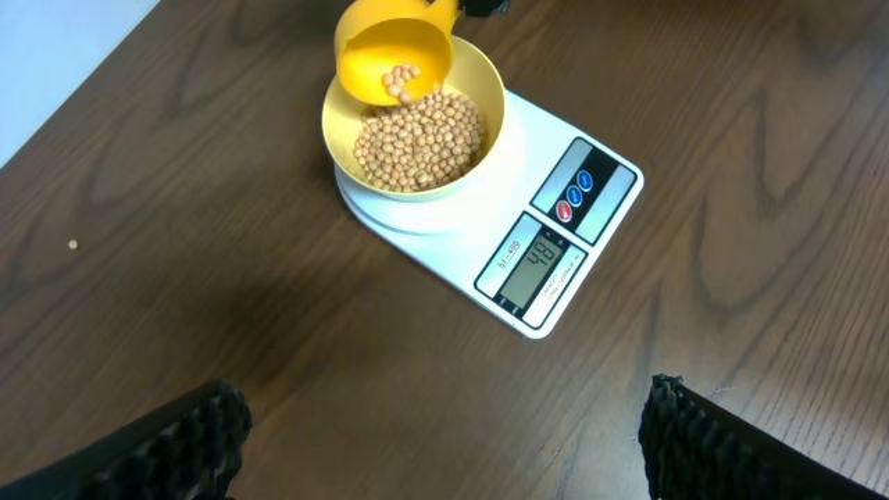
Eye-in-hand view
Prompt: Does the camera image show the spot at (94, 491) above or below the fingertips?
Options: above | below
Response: below

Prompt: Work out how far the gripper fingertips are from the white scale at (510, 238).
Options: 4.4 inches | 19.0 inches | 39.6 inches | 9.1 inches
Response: 9.1 inches

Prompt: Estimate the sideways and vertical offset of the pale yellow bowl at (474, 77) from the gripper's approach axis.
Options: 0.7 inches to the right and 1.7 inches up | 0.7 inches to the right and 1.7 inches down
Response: 0.7 inches to the right and 1.7 inches up

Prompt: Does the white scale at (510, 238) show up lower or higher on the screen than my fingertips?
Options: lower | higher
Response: higher

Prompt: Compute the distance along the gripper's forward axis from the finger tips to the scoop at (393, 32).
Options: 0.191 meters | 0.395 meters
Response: 0.191 meters

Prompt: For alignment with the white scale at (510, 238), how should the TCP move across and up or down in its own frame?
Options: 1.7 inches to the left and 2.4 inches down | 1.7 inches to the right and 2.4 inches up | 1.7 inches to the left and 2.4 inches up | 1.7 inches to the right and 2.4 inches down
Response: 1.7 inches to the right and 2.4 inches down

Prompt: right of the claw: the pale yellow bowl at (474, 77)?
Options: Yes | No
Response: Yes

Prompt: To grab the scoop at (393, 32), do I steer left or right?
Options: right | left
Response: left

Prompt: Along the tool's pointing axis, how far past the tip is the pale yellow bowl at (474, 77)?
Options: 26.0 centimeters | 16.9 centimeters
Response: 26.0 centimeters

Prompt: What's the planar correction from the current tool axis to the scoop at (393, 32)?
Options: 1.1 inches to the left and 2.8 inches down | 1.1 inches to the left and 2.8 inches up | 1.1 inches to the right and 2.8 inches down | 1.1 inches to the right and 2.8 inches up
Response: 1.1 inches to the left and 2.8 inches up

